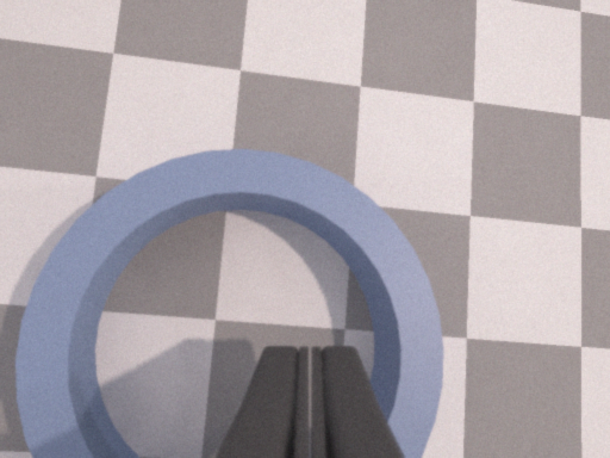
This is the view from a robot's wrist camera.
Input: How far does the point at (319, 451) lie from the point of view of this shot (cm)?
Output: Estimated at 7.5 centimetres.
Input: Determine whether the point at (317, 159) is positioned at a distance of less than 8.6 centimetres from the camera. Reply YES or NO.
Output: NO.
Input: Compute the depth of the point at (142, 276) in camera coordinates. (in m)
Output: Estimated at 0.143 metres.
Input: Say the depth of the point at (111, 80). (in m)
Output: Around 0.149 metres.
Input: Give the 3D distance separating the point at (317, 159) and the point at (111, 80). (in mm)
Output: It comes to 63 millimetres.
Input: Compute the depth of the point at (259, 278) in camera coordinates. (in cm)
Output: 14.7 centimetres from the camera.
